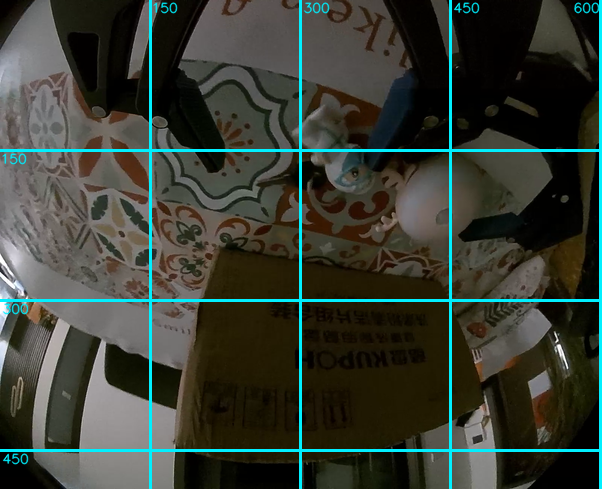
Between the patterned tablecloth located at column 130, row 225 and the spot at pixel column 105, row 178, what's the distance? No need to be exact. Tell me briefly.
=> About 0.05 metres apart.
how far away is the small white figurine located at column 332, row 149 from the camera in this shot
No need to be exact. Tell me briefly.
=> 0.11 metres or so.
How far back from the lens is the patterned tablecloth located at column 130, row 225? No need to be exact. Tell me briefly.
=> Approximately 0.16 metres.
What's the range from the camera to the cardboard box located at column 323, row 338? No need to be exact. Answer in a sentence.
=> That's 0.14 metres.
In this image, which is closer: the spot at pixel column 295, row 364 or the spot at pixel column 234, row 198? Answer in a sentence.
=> It looks like the spot at pixel column 295, row 364 is nearer.
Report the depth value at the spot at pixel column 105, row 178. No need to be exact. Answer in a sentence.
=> I'd say 0.13 metres.
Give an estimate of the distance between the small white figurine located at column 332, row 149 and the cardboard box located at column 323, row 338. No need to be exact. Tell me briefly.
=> About 0.11 metres.
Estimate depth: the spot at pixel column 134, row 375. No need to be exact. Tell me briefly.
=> Approximately 0.47 metres.
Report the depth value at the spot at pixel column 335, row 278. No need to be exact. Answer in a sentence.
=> The camera is 0.18 metres from the spot at pixel column 335, row 278.
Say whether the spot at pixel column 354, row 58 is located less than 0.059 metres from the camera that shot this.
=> No.
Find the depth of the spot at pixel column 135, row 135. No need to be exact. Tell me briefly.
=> Approximately 0.12 metres.
